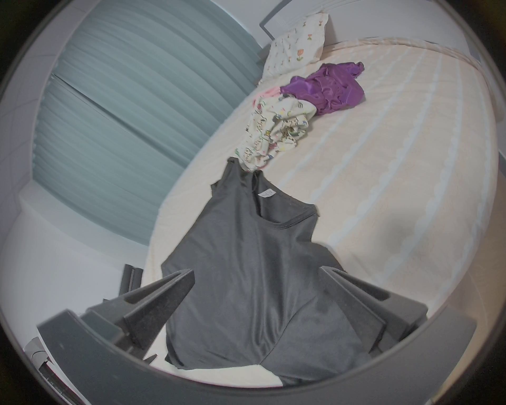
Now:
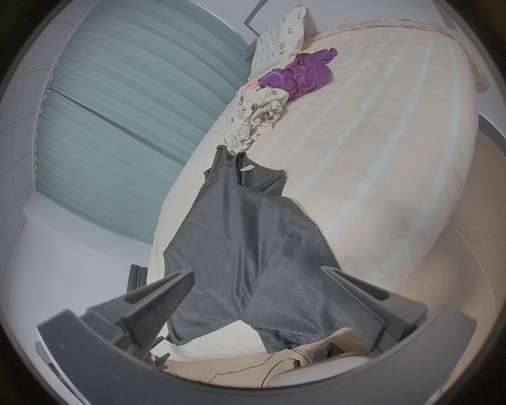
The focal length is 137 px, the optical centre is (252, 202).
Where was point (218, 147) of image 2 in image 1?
[229, 159]
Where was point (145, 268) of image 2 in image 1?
[140, 270]
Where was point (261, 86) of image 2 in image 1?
[284, 95]
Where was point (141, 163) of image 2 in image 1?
[142, 161]
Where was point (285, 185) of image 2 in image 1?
[316, 225]
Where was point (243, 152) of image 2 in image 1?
[260, 170]
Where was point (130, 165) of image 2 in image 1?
[130, 162]
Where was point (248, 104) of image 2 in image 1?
[269, 115]
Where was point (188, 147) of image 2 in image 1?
[190, 149]
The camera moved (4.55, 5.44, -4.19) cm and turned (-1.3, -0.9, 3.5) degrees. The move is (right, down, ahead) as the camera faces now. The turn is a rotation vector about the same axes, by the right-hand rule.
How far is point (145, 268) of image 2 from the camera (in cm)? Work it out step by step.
Same point in image 1: (140, 270)
Lens distortion: too large to triangulate
Depth by eye ≈ 178.4 cm
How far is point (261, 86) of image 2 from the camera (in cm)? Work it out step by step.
Same point in image 1: (284, 95)
Lens distortion: too large to triangulate
Depth by eye ≈ 33.7 cm
